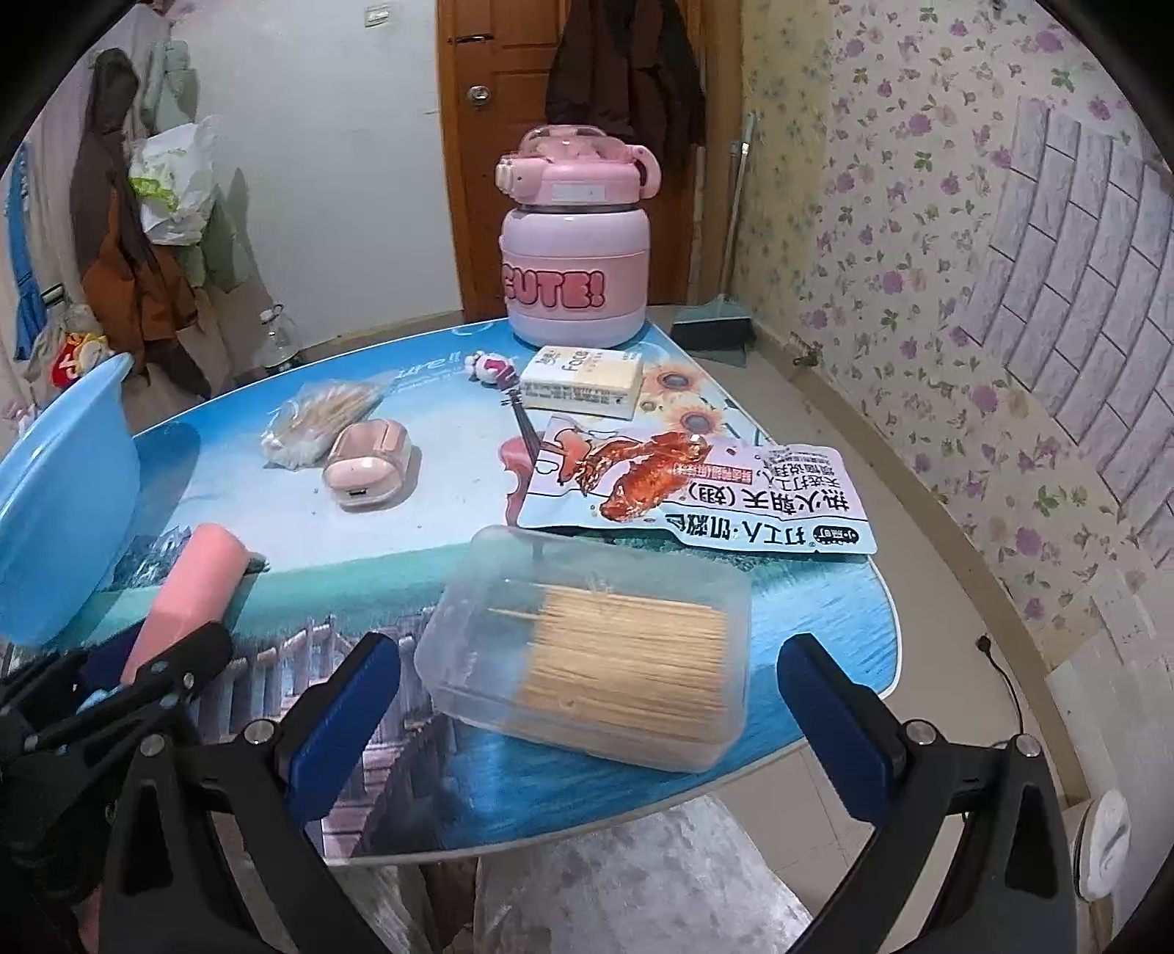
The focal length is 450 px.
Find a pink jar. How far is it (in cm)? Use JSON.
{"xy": [576, 279], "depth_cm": 25.2}
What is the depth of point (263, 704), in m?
0.123
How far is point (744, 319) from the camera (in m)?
1.305
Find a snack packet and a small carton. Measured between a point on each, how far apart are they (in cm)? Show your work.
Snack packet: at (696, 493), depth ≈ 18.5 cm
Small carton: at (588, 377), depth ≈ 23.5 cm
Offset in the image plane ≈ 7.8 cm
Depth offset = 23.5 - 18.5 = 5.0 cm
Straight-line distance = √(offset in the image plane² + depth offset²) = √(7.8² + 5.0²) = 9.3 cm
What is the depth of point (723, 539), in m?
0.169
